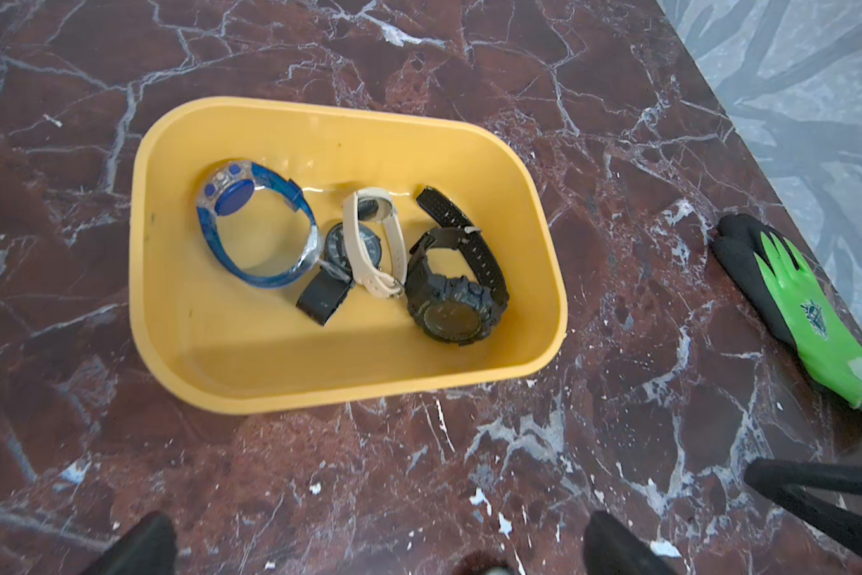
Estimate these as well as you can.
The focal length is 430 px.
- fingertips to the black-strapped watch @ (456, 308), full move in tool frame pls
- The fingertips will meet the black-strapped watch @ (456, 308) after a gripper-frame move of 4.6 cm to the right, 4.1 cm down and 17.4 cm forward.
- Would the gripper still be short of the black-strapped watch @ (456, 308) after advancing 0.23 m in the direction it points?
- no
